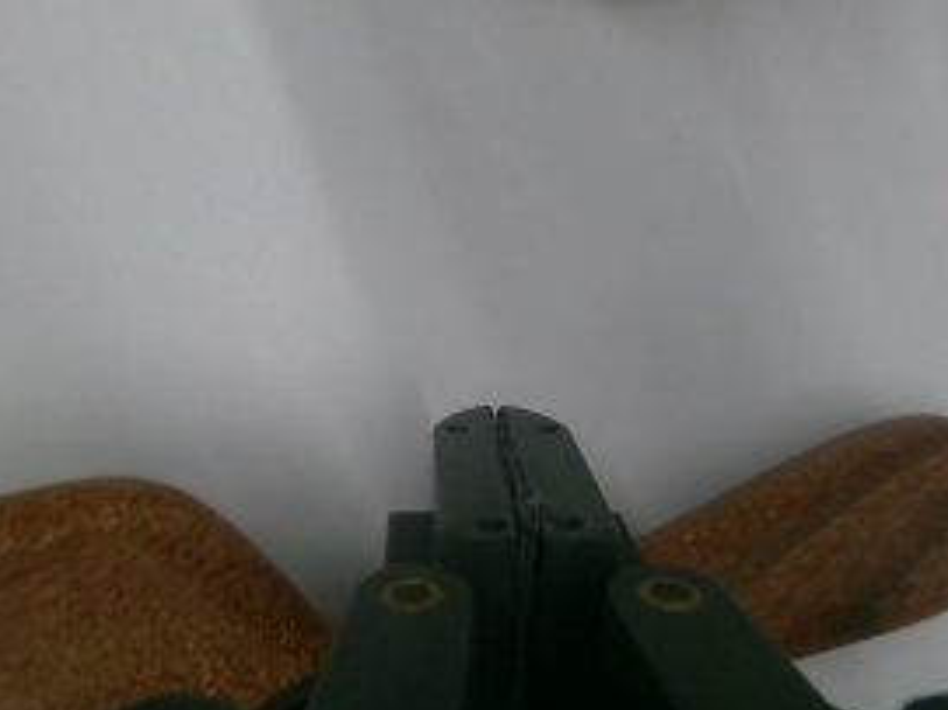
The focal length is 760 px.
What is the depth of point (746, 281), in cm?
12.7
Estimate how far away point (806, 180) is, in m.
0.129
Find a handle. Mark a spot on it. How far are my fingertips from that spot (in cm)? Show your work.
Where the fingertips would meet: pixel (488, 478), depth ≈ 11.2 cm
Handle: pixel (844, 526), depth ≈ 9.9 cm
Ahead = object depth - fingertip depth = 9.9 - 11.2 = -1.3 cm
Right of the fingertips ≈ 4.6 cm
Down from the fingertips ≈ 0.5 cm
Distance = √(ahead² + right² + down²) = √((-1.3)² + 4.6² + 0.5²) = 4.8 cm
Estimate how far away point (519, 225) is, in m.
0.125
